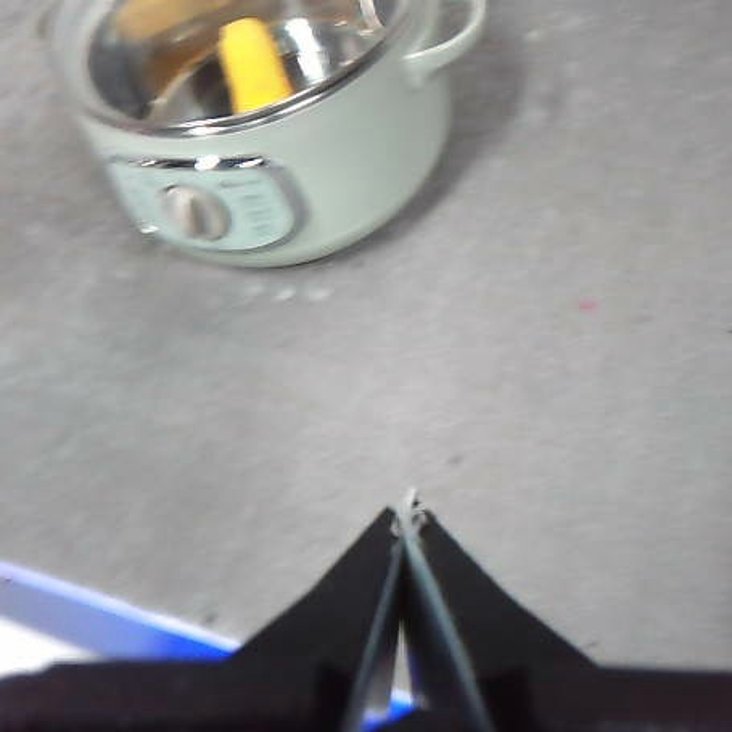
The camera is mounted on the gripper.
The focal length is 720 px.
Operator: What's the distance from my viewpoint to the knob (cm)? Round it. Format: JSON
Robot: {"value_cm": 43}
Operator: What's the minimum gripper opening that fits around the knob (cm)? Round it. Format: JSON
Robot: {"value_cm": 4}
